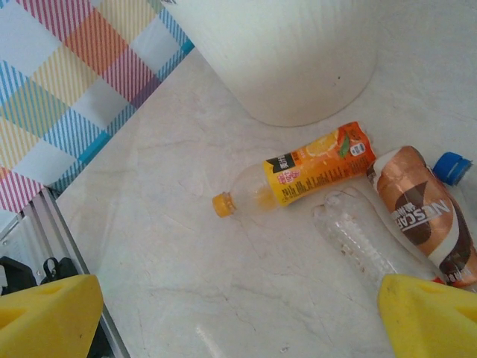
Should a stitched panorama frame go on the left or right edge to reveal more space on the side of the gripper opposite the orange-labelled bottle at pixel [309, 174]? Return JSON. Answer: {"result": "left"}
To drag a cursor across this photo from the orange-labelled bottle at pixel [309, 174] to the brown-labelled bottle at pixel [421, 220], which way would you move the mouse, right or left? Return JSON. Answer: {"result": "right"}
